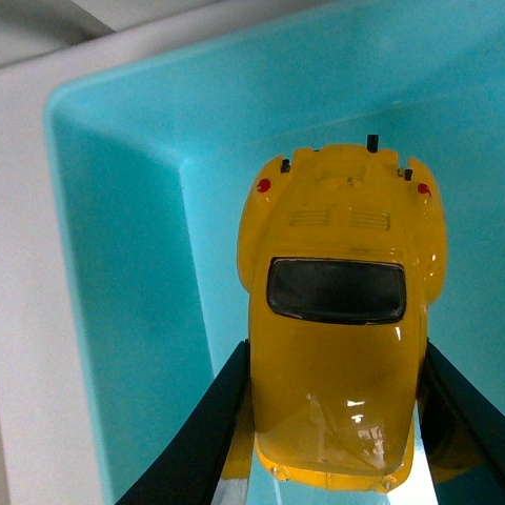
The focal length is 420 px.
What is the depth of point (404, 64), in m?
0.19
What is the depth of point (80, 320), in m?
0.17
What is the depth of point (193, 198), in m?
0.27
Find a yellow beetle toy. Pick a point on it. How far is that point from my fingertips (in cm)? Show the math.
Where the fingertips would meet: pixel (325, 347), depth ≈ 10.2 cm
Yellow beetle toy: pixel (337, 317), depth ≈ 7.7 cm
Forward = object depth - fingertip depth = 7.7 - 10.2 = -2.5 cm
Right of the fingertips ≈ 0.0 cm
Down from the fingertips ≈ -1.1 cm
Total distance = √(forward² + right² + down²) = √((-2.5)² + 0.0² + (-1.1)²) = 2.7 cm
